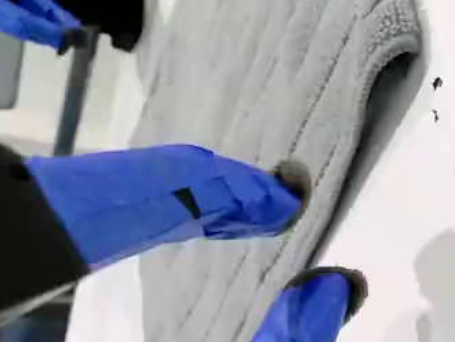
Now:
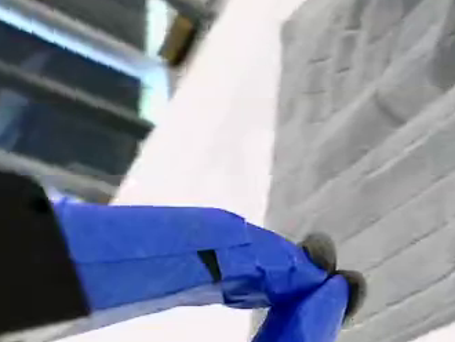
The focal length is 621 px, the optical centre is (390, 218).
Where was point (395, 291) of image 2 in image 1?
[230, 316]
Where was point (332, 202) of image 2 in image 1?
[187, 263]
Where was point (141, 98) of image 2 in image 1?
hidden
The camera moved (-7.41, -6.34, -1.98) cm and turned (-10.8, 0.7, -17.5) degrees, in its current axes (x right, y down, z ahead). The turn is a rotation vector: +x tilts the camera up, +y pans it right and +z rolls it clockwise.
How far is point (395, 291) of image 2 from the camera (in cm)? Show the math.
In image 1: (230, 316)
Lens distortion: small
Corrected for the turn = (230, 316) rotated by (10.8, -0.7, 17.5) degrees = (218, 146)
Disparity in x = 218 - 395 = -177 px
Pixels from centre = 218 - 390 = -172 px
Depth = (focal length × move right - pixels from centre × move ahead) / disparity = (621 × (-7.41) - (-172) × (-1.98)) / (-177) = (-4601.61 - 340.56) / (-177) = -4942.17 / (-177) = 27.9 cm
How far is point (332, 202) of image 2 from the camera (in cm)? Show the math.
In image 1: (187, 263)
Lens distortion: small
Corrected for the turn = (187, 263) rotated by (10.8, -0.7, 17.5) degrees = (190, 82)
Disparity in x = 190 - 332 = -142 px
Pixels from centre = 190 - 390 = -200 px
Depth = (focal length × move right - pixels from centre × move ahead) / disparity = (621 × (-7.41) - (-200) × (-1.98)) / (-142) = (-4601.61 - 396) / (-142) = -4997.61 / (-142) = 35.2 cm
